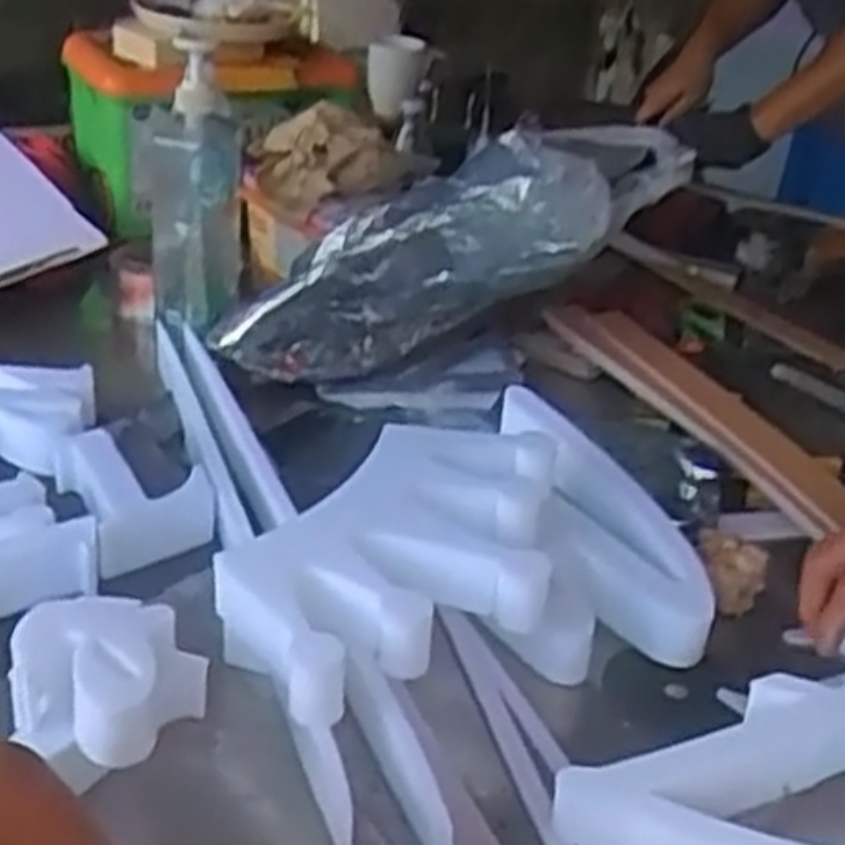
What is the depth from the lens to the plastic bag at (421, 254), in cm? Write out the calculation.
Opposite edges: (238, 366), (667, 132)
Physical span parallel to the image plane ≈ 41.1 cm
Span in the image = √((667 − 238)² + (366 − 132)²) = 489 px
Focal length ≈ 1260 px
Distance = focal length × physical span / span in the image = 1260 × 41.1 / 489 = 105.9 cm
